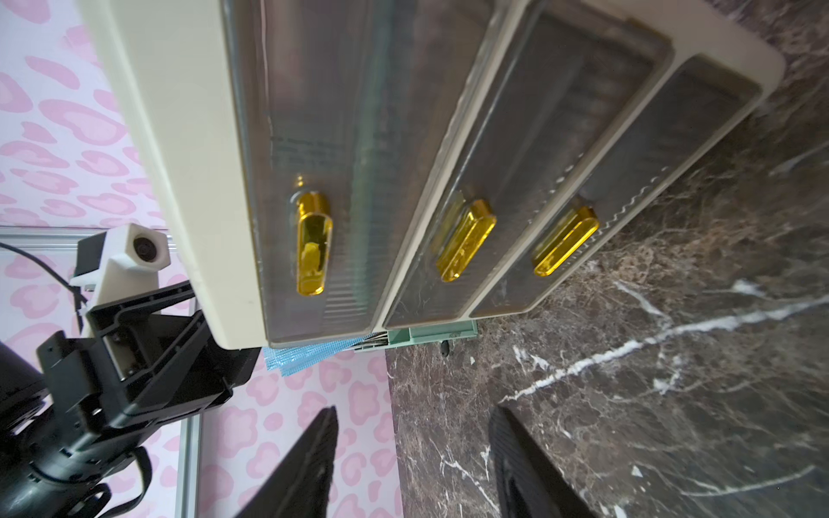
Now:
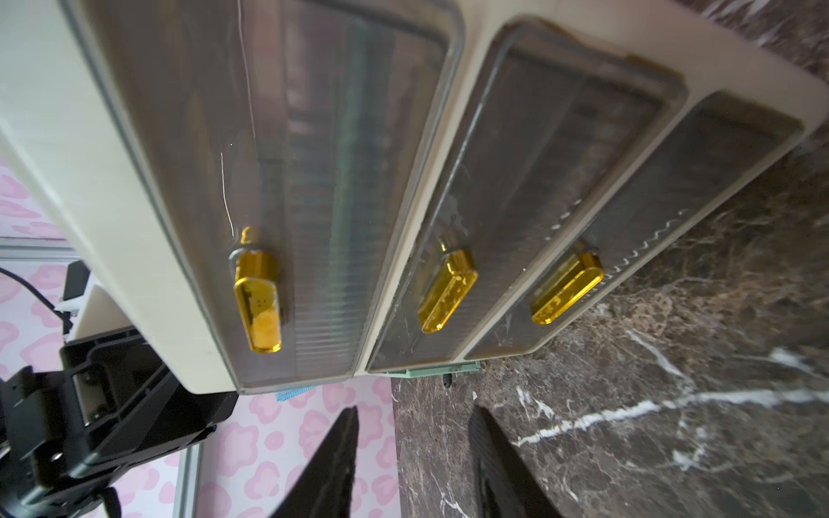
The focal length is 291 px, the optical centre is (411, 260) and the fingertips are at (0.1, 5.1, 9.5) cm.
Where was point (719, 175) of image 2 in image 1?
[696, 134]
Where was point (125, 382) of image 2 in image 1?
[151, 345]
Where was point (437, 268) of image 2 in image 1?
[458, 218]
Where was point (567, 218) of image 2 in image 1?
[570, 171]
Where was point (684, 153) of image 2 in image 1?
[668, 113]
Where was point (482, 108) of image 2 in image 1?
[516, 62]
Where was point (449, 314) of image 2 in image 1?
[466, 262]
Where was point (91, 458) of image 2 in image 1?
[130, 409]
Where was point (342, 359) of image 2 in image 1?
[361, 318]
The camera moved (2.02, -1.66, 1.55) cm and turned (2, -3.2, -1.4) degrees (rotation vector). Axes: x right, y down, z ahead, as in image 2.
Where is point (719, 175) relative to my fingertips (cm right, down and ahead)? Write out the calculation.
In image 1: (696, 134)
Lens distortion: small, but non-square pixels can throw off triangulation
Depth ≈ 11.8 cm
Right of the camera ≈ 12.6 cm
Down from the camera ≈ -3.2 cm
From the fingertips = (right, down, depth) − fingertips = (12.6, -3.2, 11.8) − (0.1, 5.1, 9.5) = (12.5, -8.3, 2.3) cm
Would the fingertips close on that exact spot? no
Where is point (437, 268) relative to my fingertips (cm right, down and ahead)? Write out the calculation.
In image 1: (458, 218)
Lens distortion: small
Corrected for the turn = (458, 218) rotated by (-2, 3.2, 1.4) degrees = (476, 229)
Shift in x = 476 − 437 = 39 px
Pixels from centre = 476 − 411 = 65 px
Depth = (focal length × move right − pixels from centre × move ahead) ÷ shift = (291 × 2.02 − 65 × 1.55) ÷ 39 = (587.82 − 100.75) ÷ 39 = 487.07 ÷ 39 = 12.5 cm
Right of the camera = (x − centre x) × depth ÷ focal length = (437 − 411) × 12.5 ÷ 291 = 1.1 cm
Down from the camera = (y − centre y) × depth ÷ focal length = (268 − 260) × 12.5 ÷ 291 = 0.3 cm
From the fingertips = (right, down, depth) − fingertips = (1.1, 0.3, 12.5) − (0.1, 5.1, 9.5) = (1.0, -4.8, 3.0) cm
Would the fingertips close on that exact spot? no
